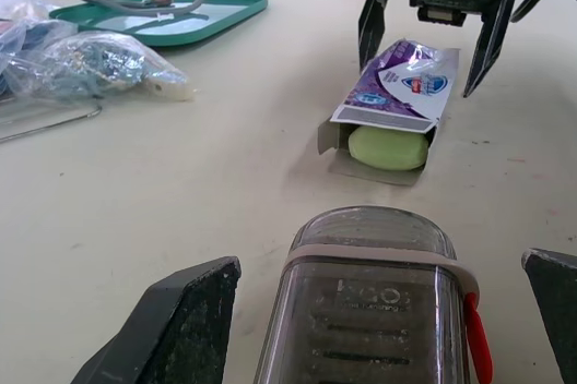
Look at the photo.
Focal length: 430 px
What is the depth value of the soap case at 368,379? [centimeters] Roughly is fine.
11 centimeters
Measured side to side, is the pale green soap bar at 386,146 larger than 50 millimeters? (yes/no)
no
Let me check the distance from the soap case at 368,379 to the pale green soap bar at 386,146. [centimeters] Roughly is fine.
16 centimeters
